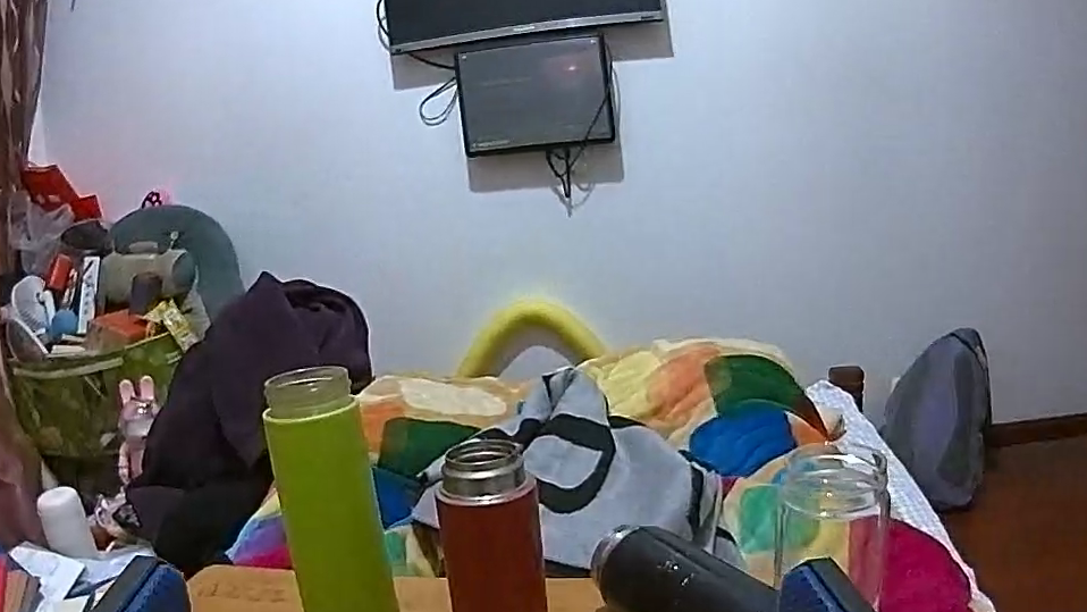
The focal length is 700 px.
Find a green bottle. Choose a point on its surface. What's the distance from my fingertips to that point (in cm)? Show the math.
Where the fingertips would meet: at (483, 565), depth ≈ 12.9 cm
Green bottle: at (326, 505), depth ≈ 41.1 cm
Forward = object depth − fingertip depth = 41.1 − 12.9 = 28.2 cm
Right of the fingertips ≈ -9.2 cm
Down from the fingertips ≈ 4.4 cm
Total distance = √(forward² + right² + down²) = √(28.2² + (-9.2)² + 4.4²) = 30.0 cm
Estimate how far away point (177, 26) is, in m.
1.90
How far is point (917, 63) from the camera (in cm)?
151.9
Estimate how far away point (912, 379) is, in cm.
162.6
